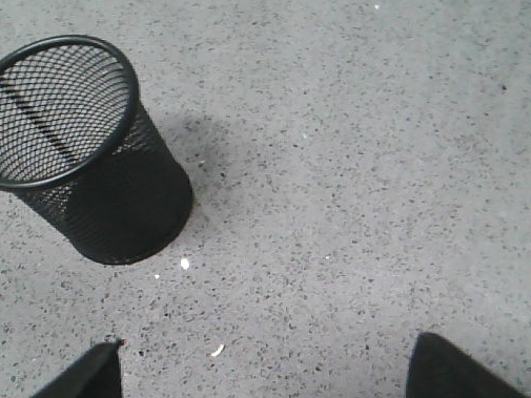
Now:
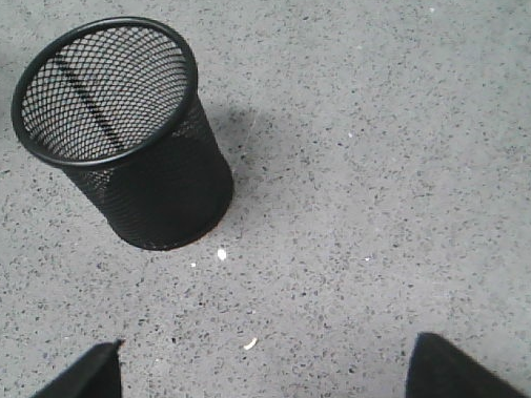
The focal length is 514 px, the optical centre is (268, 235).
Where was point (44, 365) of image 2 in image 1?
[13, 389]
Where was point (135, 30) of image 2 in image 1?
[75, 48]
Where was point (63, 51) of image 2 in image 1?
[6, 74]
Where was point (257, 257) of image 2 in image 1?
[220, 264]
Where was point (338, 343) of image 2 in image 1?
[303, 343]
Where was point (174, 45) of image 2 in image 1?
[114, 60]
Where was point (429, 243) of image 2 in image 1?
[387, 236]
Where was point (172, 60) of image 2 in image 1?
[116, 75]
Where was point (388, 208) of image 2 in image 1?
[345, 205]
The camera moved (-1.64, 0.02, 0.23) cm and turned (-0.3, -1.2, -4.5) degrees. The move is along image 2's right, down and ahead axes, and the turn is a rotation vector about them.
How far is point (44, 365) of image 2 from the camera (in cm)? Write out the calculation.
In image 1: (13, 389)
Lens distortion: small
Without the rotation = (13, 389) rotated by (0.3, 1.2, 4.5) degrees = (16, 365)
Parallax in x = 16 - 44 = -28 px
Pixels from centre = 16 - 268 = -252 px
Depth = (focal length · move right - pixels from centre · move ahead) / parallax = (514 · (-1.64) - (-252) · 0.23) / (-28) = (-842.96 - (-57.96)) / (-28) = -785 / (-28) = 28.0 cm
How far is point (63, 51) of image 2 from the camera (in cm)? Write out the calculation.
In image 1: (6, 74)
Lens distortion: small
Without the rotation = (6, 74) rotated by (0.3, 1.2, 4.5) degrees = (32, 53)
Parallax in x = 32 - 63 = -31 px
Pixels from centre = 32 - 268 = -236 px
Depth = (focal length · move right - pixels from centre · move ahead) / parallax = (514 · (-1.64) - (-236) · 0.23) / (-31) = (-842.96 - (-54.28)) / (-31) = -788.68 / (-31) = 25.4 cm
